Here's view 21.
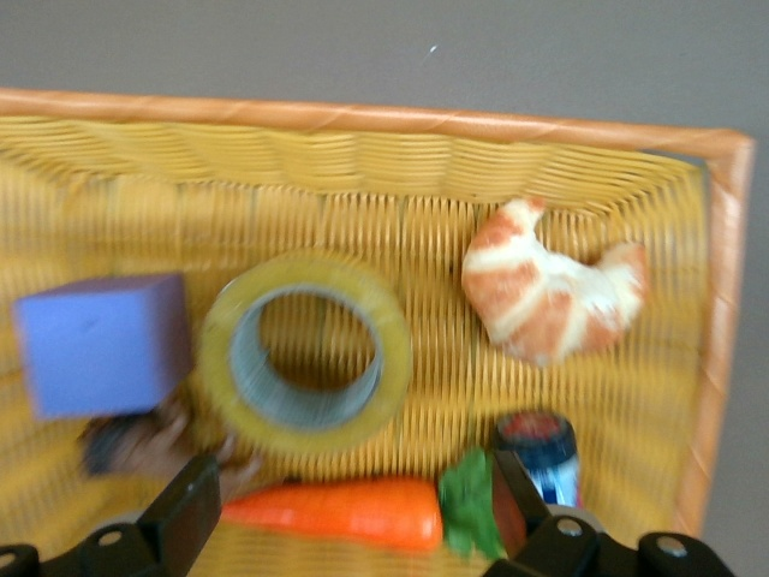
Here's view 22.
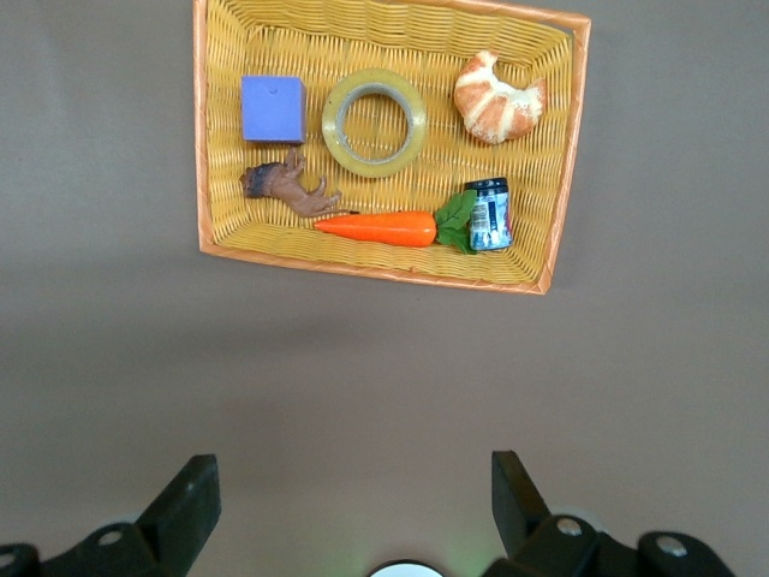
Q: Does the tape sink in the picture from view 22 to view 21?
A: Yes.
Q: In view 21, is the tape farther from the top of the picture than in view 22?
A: Yes.
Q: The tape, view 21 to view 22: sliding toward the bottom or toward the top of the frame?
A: Toward the top.
